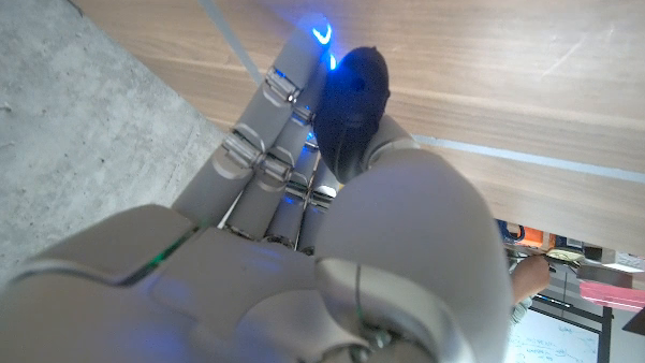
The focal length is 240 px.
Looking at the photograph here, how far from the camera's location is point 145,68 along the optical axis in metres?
0.381

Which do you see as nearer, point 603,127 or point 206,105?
point 603,127

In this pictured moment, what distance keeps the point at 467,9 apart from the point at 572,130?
155 millimetres

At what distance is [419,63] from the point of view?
0.202 m

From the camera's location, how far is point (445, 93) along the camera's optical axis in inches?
8.75

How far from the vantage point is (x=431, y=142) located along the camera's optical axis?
1.000ft

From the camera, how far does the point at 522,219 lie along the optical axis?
443 millimetres

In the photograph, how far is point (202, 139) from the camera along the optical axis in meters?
0.515

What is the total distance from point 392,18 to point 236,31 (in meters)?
0.154

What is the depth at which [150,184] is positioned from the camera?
43.1 centimetres

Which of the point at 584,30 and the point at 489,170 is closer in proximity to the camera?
the point at 584,30

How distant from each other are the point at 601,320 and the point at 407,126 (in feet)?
7.261

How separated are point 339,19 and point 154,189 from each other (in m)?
0.430

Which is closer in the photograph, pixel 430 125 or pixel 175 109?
pixel 430 125

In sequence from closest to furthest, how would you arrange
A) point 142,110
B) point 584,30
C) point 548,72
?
point 584,30, point 548,72, point 142,110

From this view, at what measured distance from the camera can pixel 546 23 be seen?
0.144 meters

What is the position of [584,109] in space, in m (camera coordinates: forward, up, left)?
(0.188, 0.052, -0.205)

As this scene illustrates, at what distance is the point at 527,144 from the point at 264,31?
0.285 meters

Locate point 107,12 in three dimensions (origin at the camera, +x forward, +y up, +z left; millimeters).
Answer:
(279, 181, 250)

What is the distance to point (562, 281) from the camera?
1634 mm

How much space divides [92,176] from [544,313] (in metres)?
2.347

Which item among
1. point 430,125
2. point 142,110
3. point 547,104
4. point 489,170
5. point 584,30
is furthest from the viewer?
point 142,110

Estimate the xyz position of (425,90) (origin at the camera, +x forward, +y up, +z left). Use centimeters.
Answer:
(22.7, 7.9, -9.7)
